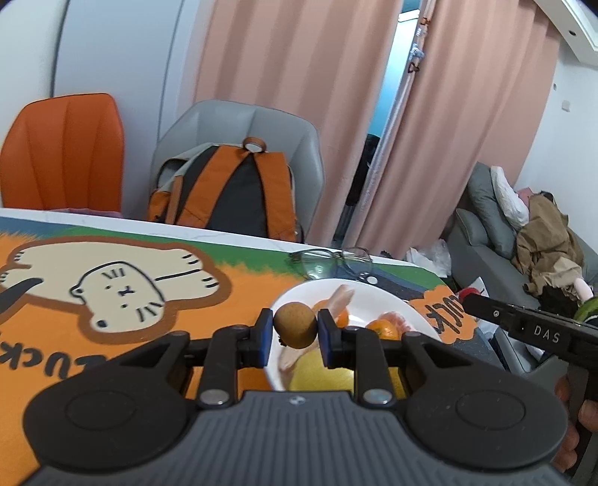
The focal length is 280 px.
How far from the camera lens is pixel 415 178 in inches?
61.48

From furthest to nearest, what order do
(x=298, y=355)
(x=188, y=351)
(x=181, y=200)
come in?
(x=181, y=200), (x=298, y=355), (x=188, y=351)

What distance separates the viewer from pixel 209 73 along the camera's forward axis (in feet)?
3.60

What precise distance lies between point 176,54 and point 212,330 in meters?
0.88

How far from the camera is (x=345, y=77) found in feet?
3.94

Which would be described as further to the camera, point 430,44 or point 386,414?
point 430,44

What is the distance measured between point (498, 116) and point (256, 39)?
1.65 metres

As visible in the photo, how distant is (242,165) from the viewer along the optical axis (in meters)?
0.65

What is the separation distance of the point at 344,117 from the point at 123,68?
1.08 meters

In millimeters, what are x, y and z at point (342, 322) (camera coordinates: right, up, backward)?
(48, -75, -278)

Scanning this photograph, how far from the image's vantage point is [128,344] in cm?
22.0

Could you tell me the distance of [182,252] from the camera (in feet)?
1.17

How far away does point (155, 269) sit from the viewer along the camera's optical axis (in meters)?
0.31

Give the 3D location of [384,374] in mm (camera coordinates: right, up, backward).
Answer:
(25, -35, -70)

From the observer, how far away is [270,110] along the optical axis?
0.73 metres

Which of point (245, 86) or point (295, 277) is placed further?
point (245, 86)

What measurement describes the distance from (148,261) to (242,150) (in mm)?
438

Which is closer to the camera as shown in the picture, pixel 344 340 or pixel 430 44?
pixel 344 340

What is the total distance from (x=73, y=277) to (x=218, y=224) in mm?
355

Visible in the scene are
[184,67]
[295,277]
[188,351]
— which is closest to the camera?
[188,351]

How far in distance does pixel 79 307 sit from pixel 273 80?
1.29 meters

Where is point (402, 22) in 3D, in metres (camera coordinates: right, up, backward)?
(0.593, 1.270, -1.082)

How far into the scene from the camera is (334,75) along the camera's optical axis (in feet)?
3.90
